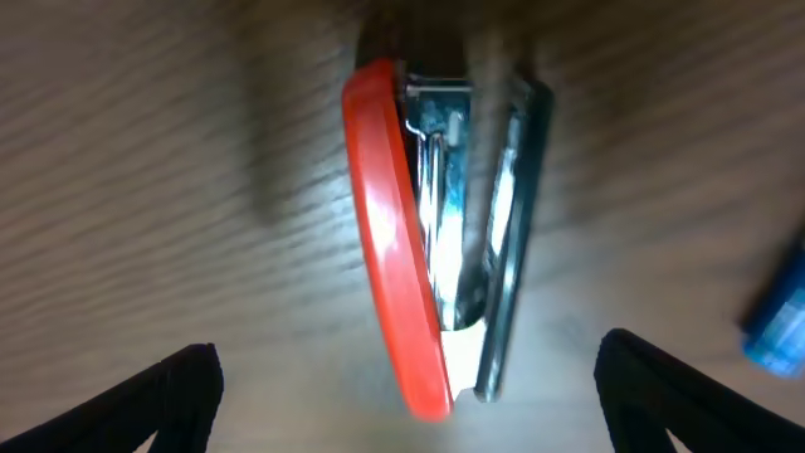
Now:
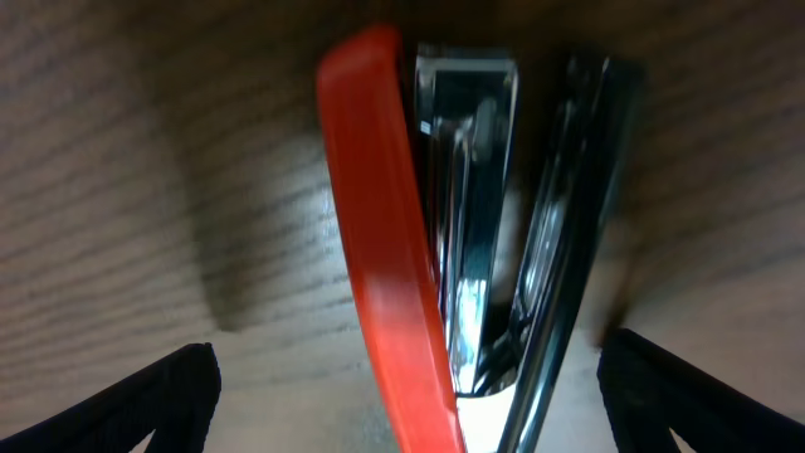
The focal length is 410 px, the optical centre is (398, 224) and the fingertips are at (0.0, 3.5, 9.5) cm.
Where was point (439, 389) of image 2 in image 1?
[428, 329]
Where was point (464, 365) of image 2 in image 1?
[446, 305]
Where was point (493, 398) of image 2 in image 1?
[469, 329]
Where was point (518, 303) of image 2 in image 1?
[487, 260]
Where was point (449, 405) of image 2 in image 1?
[435, 340]
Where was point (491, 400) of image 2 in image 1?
[467, 331]
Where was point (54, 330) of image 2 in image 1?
[113, 291]
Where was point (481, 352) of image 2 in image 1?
[459, 293]
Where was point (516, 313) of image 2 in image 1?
[485, 268]
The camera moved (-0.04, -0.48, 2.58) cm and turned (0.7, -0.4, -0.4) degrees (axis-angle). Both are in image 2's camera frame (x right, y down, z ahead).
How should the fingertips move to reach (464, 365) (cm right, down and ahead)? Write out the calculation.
In image 1: (446, 305)
Lens distortion: small
Without the rotation = (446, 305) rotated by (-0.7, 0.4, 0.4) degrees = (448, 311)
Shift in y = 311 − 365 = -54 px
Pixels from centre = 311 − 224 = 87 px
Depth = (focal length × move down − pixels from centre × move ahead) / shift = (410 × (-0.48) − 87 × 2.58) / (-54) = (-196.8 − 224.46) / (-54) = -421.26 / (-54) = 7.8 cm
Right of the camera = (x − centre x) × depth / focal length = (464 − 398) × 7.8 / 410 = 1.3 cm
Down from the camera = (y − centre y) × depth / focal length = (365 − 224) × 7.8 / 410 = 2.7 cm
From the fingertips = (right, down, depth) − fingertips = (1.3, 2.7, 7.8) − (0.0, 3.5, 9.5) = (1.3, -0.8, -1.7) cm
Between the fingers? maybe
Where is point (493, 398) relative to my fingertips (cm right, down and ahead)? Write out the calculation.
In image 1: (469, 329)
Lens distortion: small
Without the rotation = (469, 329) rotated by (-0.7, 0.4, 0.4) degrees = (471, 335)
Shift in y = 335 − 398 = -63 px
Pixels from centre = 335 − 224 = 111 px
Depth = (focal length × move down − pixels from centre × move ahead) / shift = (410 × (-0.48) − 111 × 2.58) / (-63) = (-196.8 − 286.38) / (-63) = -483.18 / (-63) = 7.7 cm
Right of the camera = (x − centre x) × depth / focal length = (493 − 398) × 7.7 / 410 = 1.8 cm
Down from the camera = (y − centre y) × depth / focal length = (398 − 224) × 7.7 / 410 = 3.3 cm
From the fingertips = (right, down, depth) − fingertips = (1.8, 3.3, 7.7) − (0.0, 3.5, 9.5) = (1.8, -0.2, -1.8) cm
Between the fingers? yes
